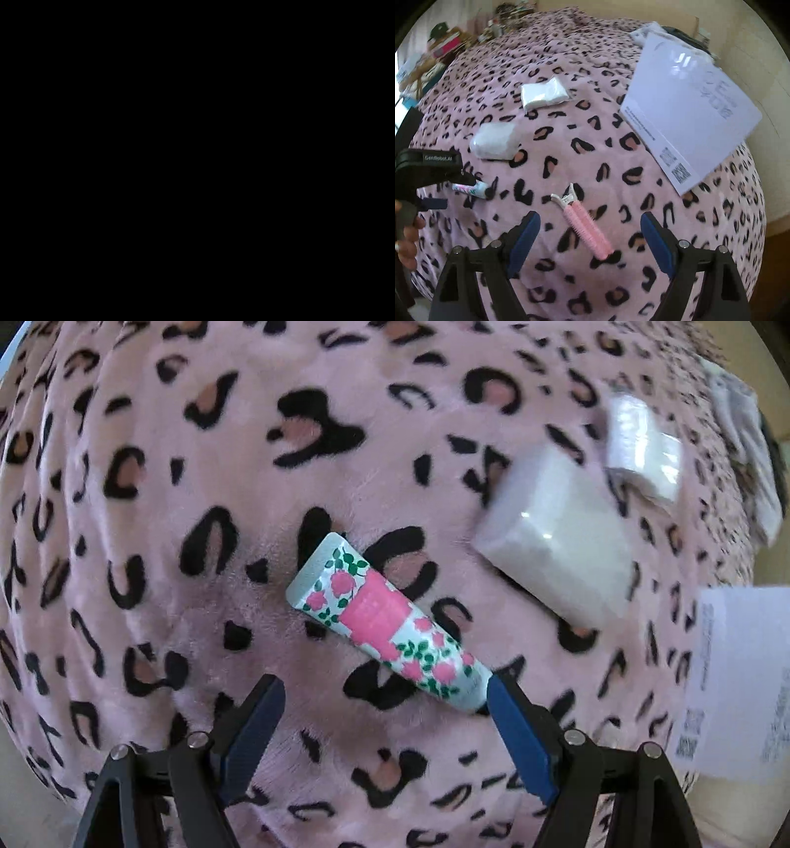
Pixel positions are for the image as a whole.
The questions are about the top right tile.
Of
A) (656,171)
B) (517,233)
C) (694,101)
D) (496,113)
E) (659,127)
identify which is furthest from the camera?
(496,113)

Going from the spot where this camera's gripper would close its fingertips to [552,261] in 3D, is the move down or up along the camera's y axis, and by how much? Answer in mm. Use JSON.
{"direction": "down", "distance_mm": 86}

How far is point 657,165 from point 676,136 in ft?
0.211

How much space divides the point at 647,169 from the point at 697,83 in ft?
0.496

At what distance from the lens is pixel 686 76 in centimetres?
12.9

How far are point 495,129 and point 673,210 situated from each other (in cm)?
31.4

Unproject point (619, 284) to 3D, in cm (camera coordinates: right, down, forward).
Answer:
(4.1, 15.6, 16.4)

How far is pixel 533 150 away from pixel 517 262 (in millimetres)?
191

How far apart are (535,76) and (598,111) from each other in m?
0.212

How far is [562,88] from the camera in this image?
0.907 ft

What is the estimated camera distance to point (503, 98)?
11.54 inches

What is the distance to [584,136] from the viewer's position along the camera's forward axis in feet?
0.831

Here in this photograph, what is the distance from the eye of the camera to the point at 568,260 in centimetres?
17.6

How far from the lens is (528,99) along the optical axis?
258 millimetres

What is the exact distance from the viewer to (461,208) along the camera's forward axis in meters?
0.190

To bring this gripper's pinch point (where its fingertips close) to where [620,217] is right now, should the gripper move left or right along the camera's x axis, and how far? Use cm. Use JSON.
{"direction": "right", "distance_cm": 4.1}

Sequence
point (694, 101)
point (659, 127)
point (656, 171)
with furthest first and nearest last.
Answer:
point (656, 171), point (659, 127), point (694, 101)

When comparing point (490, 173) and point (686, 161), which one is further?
point (490, 173)

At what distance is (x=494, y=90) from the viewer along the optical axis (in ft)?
1.023

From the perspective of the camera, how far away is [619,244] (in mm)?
188

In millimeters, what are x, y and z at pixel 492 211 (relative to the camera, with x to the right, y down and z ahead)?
(-147, 62, 192)

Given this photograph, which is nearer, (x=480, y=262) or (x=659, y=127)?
(x=480, y=262)

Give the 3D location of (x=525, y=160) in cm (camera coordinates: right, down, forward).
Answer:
(-10.0, -1.5, 22.3)

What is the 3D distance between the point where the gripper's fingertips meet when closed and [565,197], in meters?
0.070

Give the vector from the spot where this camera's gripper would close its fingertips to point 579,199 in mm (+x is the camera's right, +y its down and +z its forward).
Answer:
(-15, 3, 78)

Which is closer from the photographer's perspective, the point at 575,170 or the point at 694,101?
the point at 694,101

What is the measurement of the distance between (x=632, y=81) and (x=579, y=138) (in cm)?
13.9
